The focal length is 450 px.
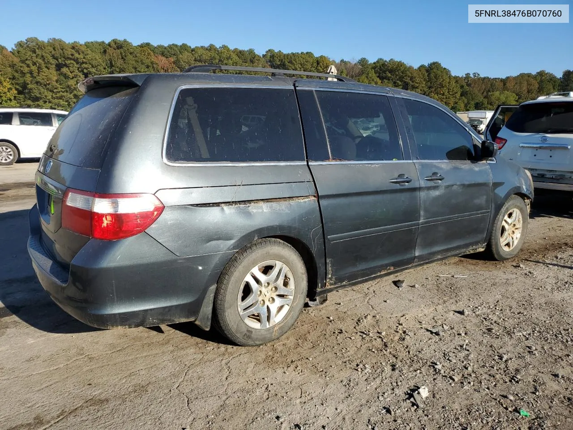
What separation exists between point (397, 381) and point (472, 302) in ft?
5.22

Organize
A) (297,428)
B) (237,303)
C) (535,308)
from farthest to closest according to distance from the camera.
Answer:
(535,308)
(237,303)
(297,428)

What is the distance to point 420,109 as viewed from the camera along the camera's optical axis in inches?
170

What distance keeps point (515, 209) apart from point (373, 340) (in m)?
2.82

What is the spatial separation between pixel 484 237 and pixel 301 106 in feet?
8.63

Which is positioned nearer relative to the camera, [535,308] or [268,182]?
[268,182]

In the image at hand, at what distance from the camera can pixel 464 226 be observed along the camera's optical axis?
14.6ft

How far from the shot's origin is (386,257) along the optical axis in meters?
3.80

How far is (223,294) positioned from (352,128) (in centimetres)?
175

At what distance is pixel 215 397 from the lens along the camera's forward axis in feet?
8.64

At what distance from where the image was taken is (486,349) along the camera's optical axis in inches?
125

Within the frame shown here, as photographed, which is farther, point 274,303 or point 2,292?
point 2,292

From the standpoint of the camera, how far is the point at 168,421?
95.1 inches

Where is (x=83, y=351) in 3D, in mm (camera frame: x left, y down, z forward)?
(1412, 948, 3139)

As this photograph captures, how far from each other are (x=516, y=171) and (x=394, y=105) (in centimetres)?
200

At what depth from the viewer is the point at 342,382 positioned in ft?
9.13

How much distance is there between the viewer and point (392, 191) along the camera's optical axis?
372 cm

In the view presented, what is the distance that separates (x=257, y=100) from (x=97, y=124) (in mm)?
1081

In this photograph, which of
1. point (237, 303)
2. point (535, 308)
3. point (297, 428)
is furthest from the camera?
point (535, 308)

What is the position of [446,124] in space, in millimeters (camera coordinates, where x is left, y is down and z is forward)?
(-1601, -903, 4516)

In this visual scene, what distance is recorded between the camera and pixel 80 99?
11.6 ft

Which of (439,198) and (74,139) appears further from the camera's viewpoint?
(439,198)

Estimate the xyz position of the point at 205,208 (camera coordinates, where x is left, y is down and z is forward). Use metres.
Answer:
(0.50, -0.04, 2.77)
